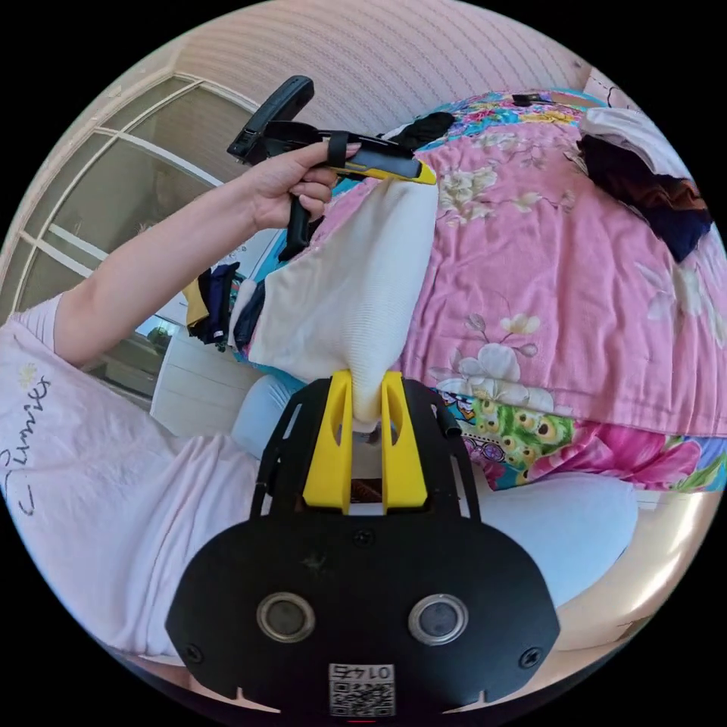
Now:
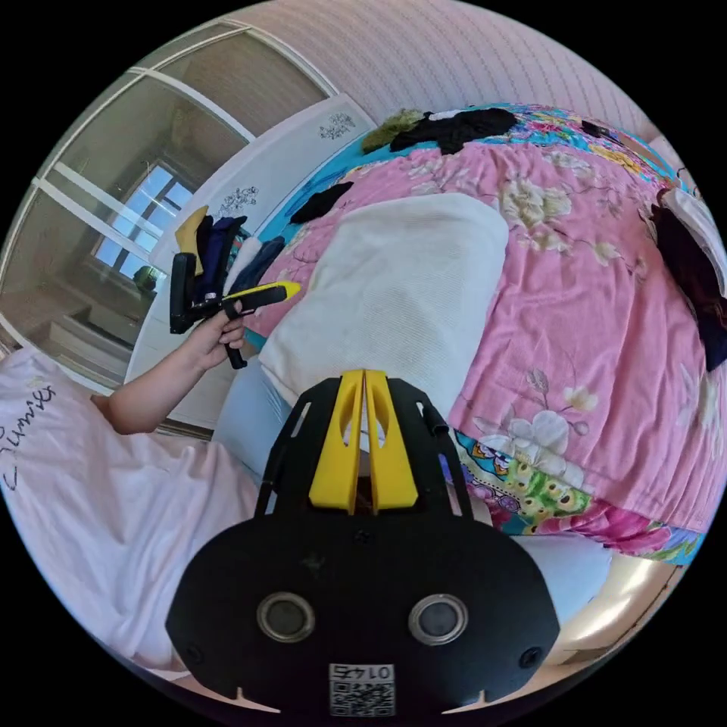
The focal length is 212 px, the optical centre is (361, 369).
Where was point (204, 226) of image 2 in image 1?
[203, 275]
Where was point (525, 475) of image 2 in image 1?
[490, 412]
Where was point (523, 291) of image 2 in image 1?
[456, 259]
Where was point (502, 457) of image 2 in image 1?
[463, 399]
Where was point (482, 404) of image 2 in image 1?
[432, 356]
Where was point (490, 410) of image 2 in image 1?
[439, 359]
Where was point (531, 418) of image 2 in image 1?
[475, 354]
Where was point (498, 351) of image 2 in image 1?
[438, 311]
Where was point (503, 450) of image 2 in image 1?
[461, 392]
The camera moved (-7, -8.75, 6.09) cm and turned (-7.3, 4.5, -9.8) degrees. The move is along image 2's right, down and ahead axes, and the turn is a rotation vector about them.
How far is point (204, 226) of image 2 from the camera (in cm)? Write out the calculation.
Match in image 1: (203, 275)
Lens distortion: too large to triangulate
Depth by eye ~ 60.1 cm
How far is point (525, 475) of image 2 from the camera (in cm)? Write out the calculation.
Match in image 1: (490, 412)
Lens distortion: too large to triangulate
Depth by eye ~ 21.0 cm
